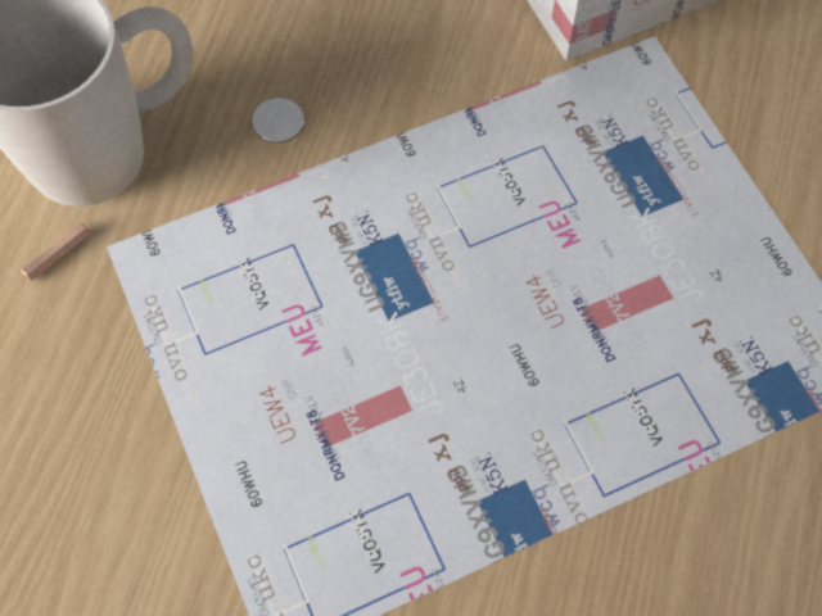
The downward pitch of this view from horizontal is 65°.
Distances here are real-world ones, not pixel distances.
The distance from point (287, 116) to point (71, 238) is 12.1 cm.
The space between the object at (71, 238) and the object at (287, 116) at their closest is 9.4 cm.
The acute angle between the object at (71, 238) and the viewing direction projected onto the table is 45°.
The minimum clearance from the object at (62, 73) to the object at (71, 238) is 1.1 cm.
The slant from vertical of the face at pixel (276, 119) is 90°.
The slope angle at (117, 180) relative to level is 82°.
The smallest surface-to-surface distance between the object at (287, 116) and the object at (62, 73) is 3.8 cm.
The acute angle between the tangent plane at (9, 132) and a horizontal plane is 88°.
